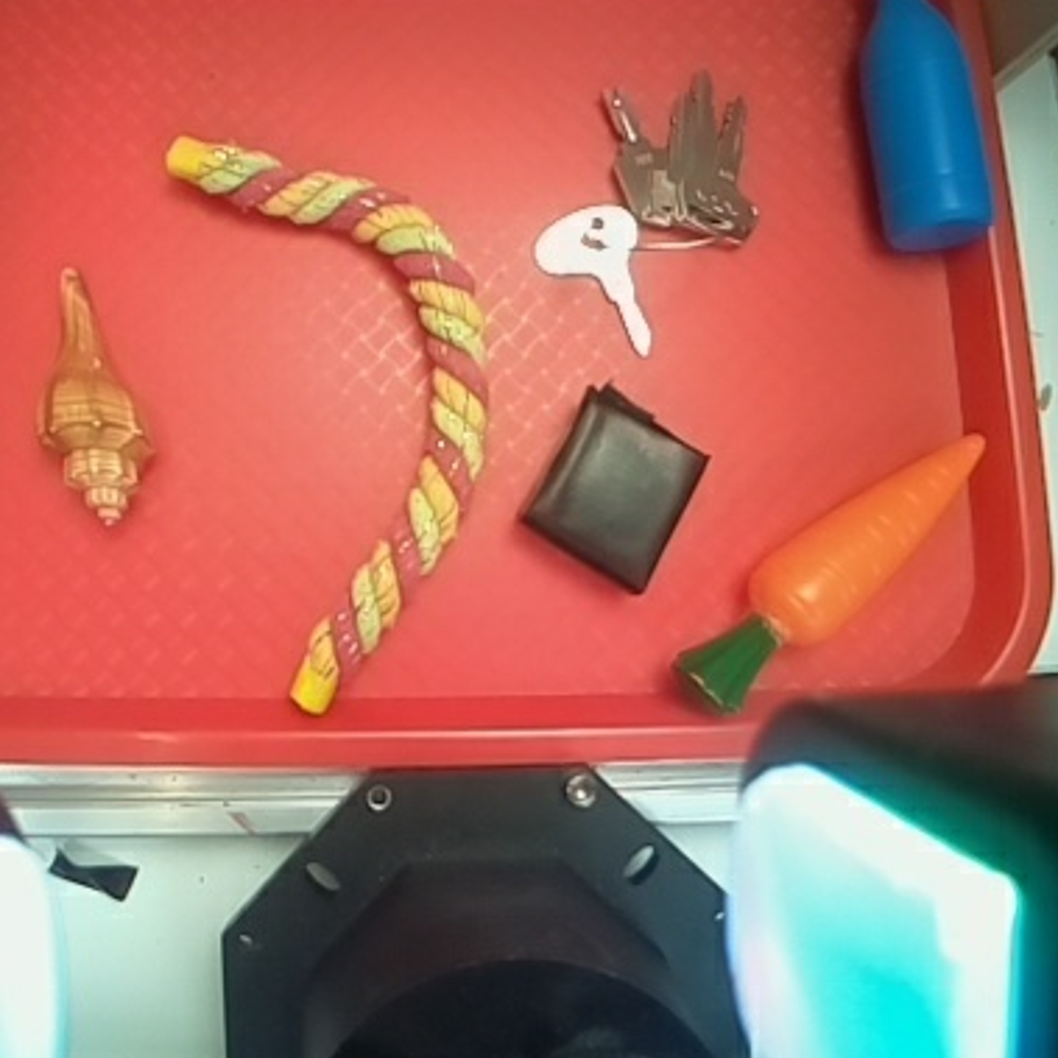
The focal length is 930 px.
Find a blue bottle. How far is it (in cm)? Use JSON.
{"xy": [919, 99], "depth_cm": 29.5}
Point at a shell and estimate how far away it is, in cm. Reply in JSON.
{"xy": [90, 406], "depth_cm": 27.0}
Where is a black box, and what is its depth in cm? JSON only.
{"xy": [615, 487], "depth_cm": 27.3}
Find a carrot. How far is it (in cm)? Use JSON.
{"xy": [844, 570], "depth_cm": 26.9}
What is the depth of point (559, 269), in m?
0.301
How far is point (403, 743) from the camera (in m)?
0.267
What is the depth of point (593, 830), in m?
0.261
